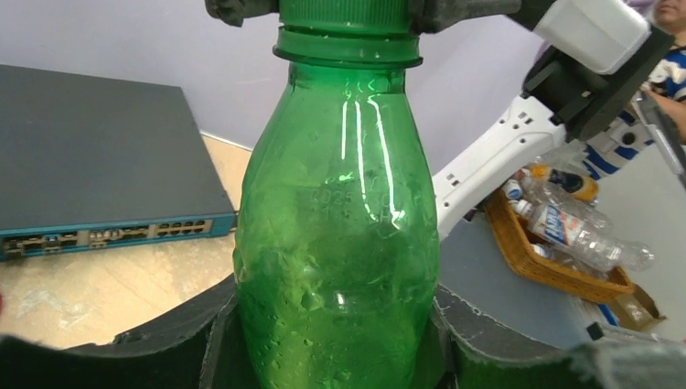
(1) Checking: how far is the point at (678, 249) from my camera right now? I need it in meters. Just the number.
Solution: 2.178
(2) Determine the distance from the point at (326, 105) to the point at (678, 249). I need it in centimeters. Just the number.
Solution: 287.8
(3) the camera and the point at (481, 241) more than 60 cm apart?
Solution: Yes.
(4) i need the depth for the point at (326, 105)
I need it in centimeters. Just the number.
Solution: 7.9
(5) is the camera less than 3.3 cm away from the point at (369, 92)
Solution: No.
